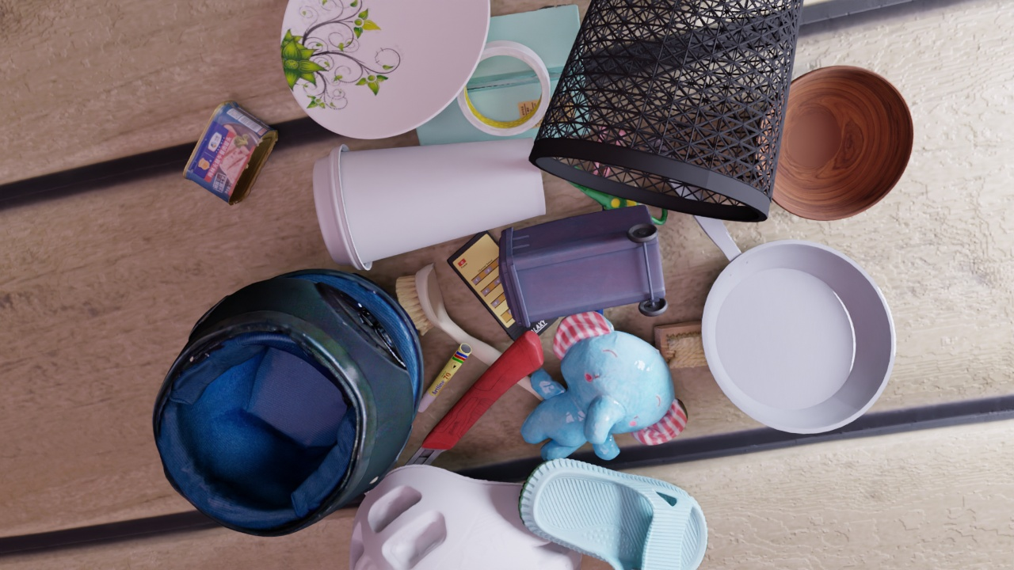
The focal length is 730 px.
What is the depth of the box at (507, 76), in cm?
75.5
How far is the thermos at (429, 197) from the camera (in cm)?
75.7
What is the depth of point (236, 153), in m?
0.77
